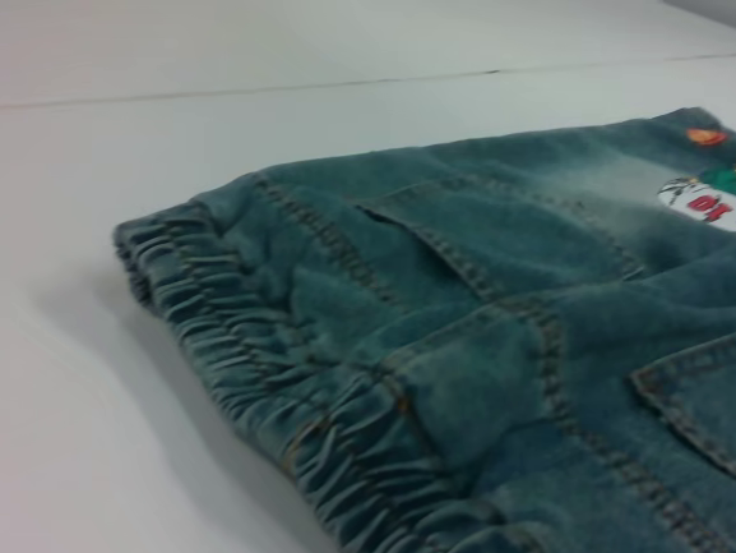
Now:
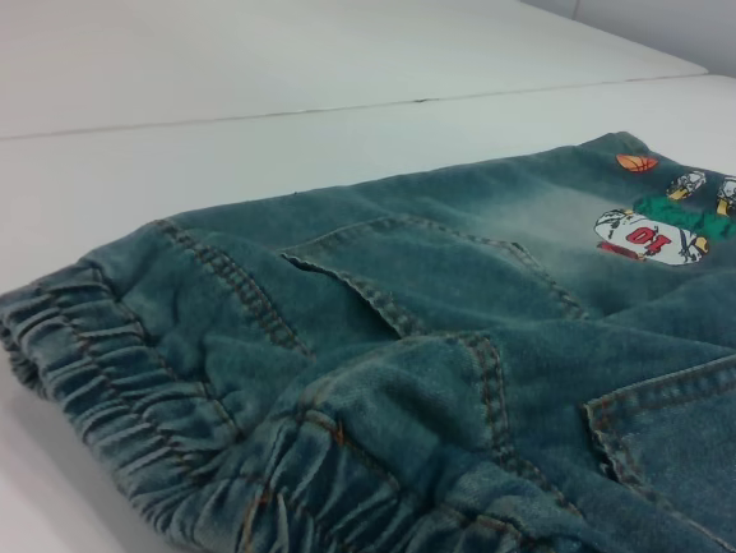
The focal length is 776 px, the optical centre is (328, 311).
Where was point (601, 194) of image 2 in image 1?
[668, 165]
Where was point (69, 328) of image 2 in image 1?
[178, 253]
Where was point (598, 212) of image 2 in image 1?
[663, 180]
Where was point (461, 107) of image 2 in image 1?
[534, 78]
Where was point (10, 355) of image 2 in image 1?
[129, 276]
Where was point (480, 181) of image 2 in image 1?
[548, 148]
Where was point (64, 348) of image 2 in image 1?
[173, 268]
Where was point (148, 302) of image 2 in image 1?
[245, 239]
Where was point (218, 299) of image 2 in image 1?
[303, 242]
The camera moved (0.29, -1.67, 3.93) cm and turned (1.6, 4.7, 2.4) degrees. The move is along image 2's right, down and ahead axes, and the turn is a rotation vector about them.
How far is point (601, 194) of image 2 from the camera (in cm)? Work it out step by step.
Same point in image 1: (668, 165)
Lens distortion: small
Without the rotation = (668, 165) rotated by (-1.6, -4.7, -2.4) degrees = (587, 179)
Disparity in y = 179 - 194 = -15 px
Pixels from centre = 179 - 311 = -132 px
Depth = (focal length * move down - pixels from centre * move ahead) / disparity = (776 * (-1.67) - (-132) * 3.93) / (-15) = (-1295.92 - (-518.76)) / (-15) = -777.16 / (-15) = 51.8 cm
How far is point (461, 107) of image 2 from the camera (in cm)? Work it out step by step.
Same point in image 1: (534, 78)
Lens distortion: small
Without the rotation = (534, 78) rotated by (-1.6, -4.7, -2.4) degrees = (457, 98)
Disparity in y = 98 - 107 = -9 px, too small to triangulate
Depth by eye ≈ 63.3 cm
